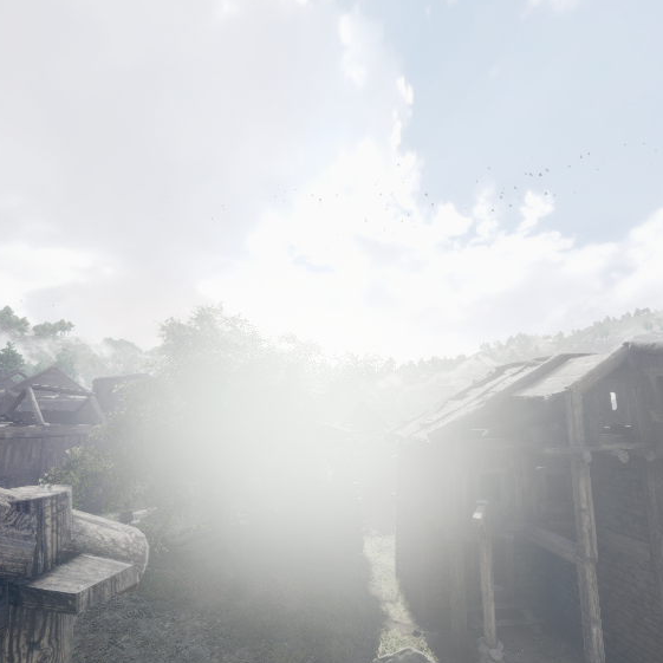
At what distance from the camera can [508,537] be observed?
1174cm

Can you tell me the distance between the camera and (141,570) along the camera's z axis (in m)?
3.27

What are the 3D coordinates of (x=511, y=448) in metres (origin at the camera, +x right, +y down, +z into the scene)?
(6.13, 4.07, 12.87)

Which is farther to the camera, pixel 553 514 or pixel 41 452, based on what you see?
pixel 41 452

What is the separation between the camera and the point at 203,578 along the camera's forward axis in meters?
15.8

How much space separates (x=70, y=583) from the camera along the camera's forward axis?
234 centimetres

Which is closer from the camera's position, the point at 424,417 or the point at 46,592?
the point at 46,592

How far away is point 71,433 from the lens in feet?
91.9

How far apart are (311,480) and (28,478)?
68.8 ft

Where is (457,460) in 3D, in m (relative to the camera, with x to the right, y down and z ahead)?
(4.22, 4.38, 12.54)

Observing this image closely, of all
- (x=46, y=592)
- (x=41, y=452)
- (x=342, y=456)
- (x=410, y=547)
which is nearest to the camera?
(x=46, y=592)

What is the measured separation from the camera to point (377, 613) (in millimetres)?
13647

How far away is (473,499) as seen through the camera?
40.7 ft

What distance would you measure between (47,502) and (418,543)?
14.4 metres

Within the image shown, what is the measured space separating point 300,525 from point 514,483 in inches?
571

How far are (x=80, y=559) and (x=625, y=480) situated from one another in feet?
46.6

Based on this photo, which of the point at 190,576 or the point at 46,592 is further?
the point at 190,576

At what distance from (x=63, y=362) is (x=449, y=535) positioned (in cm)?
6739

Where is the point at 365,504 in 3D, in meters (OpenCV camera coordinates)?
(2.97, 15.22, 32.38)

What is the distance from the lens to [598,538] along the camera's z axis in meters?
12.1

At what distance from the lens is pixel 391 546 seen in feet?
74.3

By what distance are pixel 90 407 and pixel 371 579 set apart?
28817 millimetres

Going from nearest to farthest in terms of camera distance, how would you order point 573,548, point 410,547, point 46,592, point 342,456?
point 46,592 → point 573,548 → point 410,547 → point 342,456
